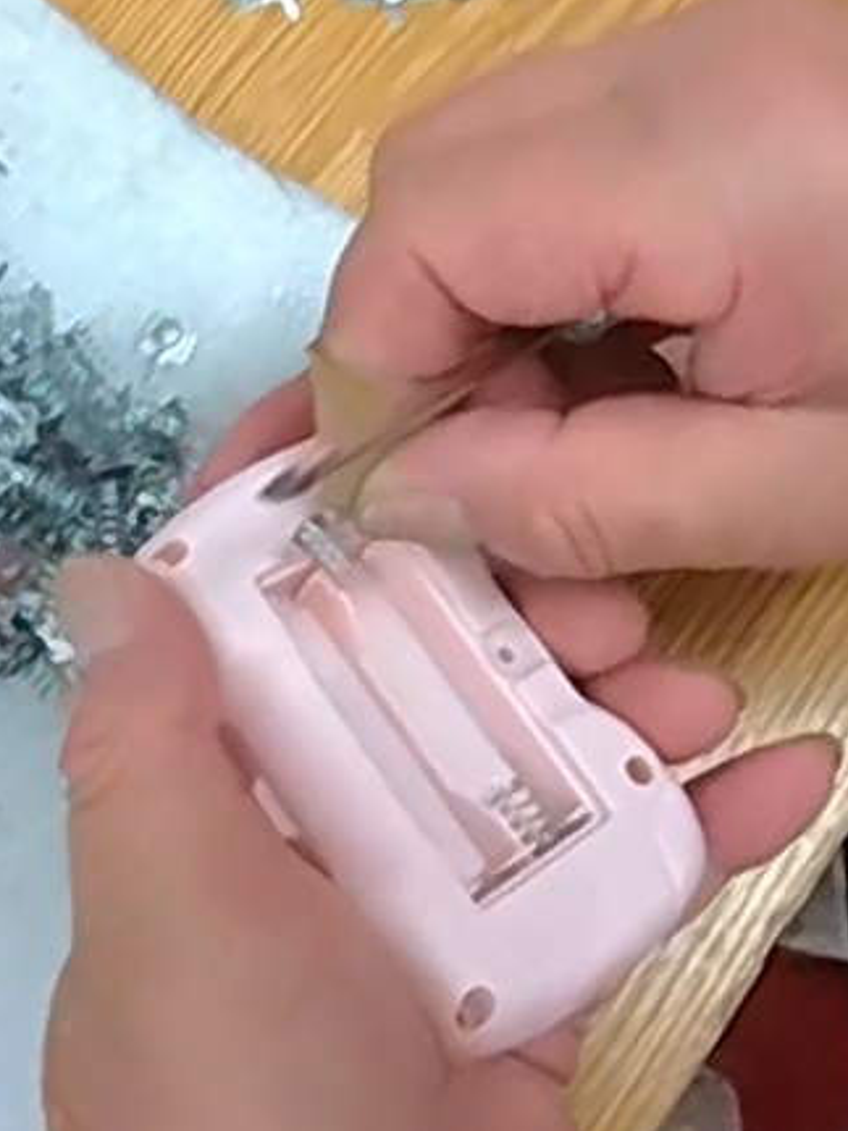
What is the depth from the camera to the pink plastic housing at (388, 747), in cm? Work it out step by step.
Edge pixels: (217, 484), (620, 983)
Actual span across the view ≈ 9.1 cm
Apparent span = √((620 - 217)² + (983 - 484)²) = 641 px
Focal length ≈ 1600 px
Distance from the camera = focal length × actual span / apparent span = 1600 × 9.1 / 641 = 22.7 cm
